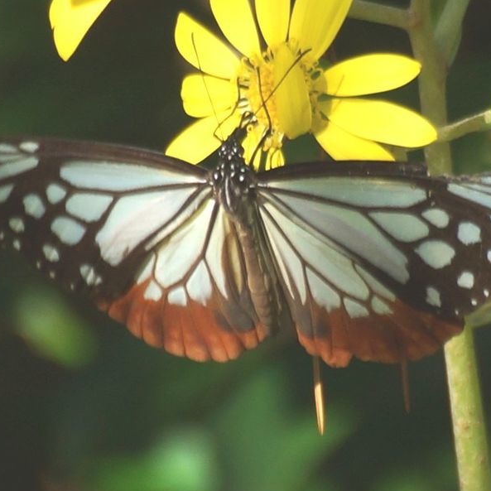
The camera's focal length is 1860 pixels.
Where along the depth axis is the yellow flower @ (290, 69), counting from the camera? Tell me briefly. Maybe 25.2 cm.
